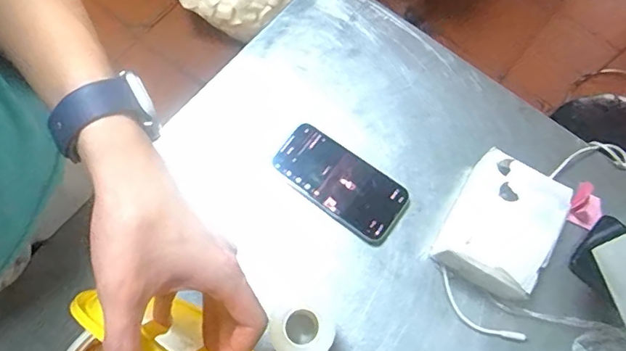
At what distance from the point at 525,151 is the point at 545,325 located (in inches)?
7.29

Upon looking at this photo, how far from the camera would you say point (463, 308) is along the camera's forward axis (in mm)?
518

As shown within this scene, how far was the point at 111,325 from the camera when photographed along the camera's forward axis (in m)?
0.26

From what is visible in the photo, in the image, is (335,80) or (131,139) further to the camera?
(335,80)

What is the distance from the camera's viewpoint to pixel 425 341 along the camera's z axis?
1.668 ft

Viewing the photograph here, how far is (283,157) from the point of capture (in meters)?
0.55

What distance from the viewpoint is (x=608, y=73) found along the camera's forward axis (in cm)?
163.1

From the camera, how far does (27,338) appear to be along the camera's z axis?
0.49m

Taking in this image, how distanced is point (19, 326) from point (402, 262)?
385 mm

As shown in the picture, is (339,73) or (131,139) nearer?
(131,139)

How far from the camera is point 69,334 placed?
0.50 m

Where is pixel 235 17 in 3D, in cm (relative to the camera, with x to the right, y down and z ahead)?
(-20.9, -42.9, 138.1)

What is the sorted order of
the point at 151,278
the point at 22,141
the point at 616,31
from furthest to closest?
the point at 616,31, the point at 22,141, the point at 151,278

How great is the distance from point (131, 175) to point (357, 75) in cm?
37.9

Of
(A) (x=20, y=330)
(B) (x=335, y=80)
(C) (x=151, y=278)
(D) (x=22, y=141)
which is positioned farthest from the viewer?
(B) (x=335, y=80)

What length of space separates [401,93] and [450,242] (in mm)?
198

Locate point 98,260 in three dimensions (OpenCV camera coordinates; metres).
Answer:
(-0.112, 0.045, 0.267)

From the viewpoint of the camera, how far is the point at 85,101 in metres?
0.28

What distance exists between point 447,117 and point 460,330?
234 mm

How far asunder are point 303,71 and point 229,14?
0.86 m

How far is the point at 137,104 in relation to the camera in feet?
0.96

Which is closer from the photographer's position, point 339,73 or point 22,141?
point 22,141

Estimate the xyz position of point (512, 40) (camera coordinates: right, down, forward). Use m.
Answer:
(0.702, -0.475, 1.801)
